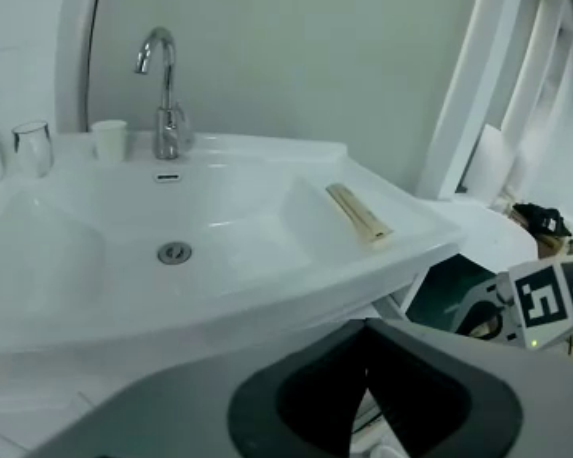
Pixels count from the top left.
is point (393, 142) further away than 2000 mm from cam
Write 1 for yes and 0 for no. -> 0
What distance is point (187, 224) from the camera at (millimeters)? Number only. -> 543
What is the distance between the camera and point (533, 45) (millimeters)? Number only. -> 934
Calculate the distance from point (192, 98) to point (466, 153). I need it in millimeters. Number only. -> 1427
